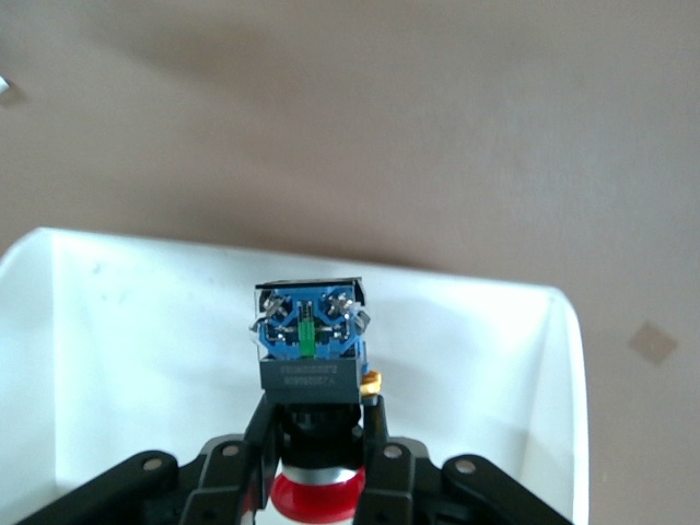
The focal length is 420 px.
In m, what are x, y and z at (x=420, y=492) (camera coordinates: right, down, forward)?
(0.017, 0.058, 0.107)

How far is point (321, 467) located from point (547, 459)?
0.191 metres

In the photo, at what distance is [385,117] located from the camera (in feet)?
1.058

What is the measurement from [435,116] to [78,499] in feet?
0.991

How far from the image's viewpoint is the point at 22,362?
0.250 m

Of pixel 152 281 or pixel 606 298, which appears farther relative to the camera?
pixel 606 298

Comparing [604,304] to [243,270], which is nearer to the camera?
[243,270]

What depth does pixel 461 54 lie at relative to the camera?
0.307 meters

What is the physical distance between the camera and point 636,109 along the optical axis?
0.294m

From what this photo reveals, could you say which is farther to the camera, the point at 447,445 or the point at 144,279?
the point at 447,445

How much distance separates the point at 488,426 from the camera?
28.5cm

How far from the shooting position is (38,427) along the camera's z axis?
0.884 ft

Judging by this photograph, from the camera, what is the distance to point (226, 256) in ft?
0.826

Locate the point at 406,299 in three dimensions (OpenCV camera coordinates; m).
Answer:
(0.034, 0.022, 0.267)

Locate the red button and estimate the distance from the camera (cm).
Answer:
(314, 432), 14.0 cm

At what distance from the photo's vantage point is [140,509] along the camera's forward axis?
0.325ft

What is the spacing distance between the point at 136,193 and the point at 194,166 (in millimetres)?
59

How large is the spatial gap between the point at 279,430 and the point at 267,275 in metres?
0.128
